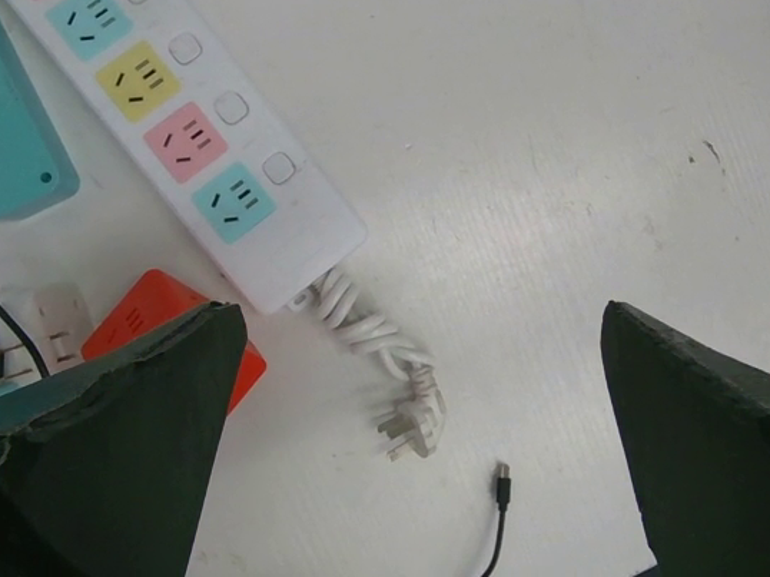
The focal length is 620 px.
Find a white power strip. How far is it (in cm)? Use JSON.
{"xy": [139, 90], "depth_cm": 34.0}
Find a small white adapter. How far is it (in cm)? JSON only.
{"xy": [60, 317], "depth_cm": 33.1}
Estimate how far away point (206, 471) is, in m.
0.130
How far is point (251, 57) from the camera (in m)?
0.380
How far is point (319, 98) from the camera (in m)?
0.384
